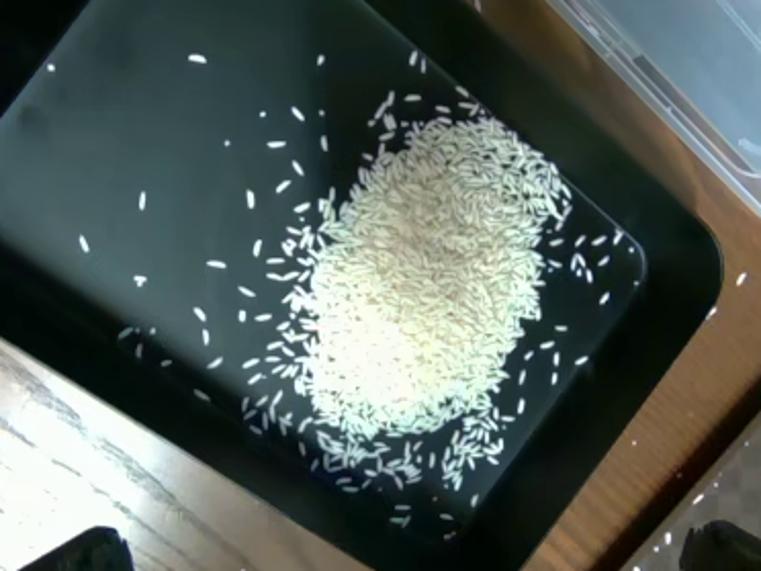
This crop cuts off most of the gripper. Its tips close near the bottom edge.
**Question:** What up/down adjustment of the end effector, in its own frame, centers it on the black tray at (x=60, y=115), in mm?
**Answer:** 34 mm up.

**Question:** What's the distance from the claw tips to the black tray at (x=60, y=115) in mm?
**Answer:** 227 mm.

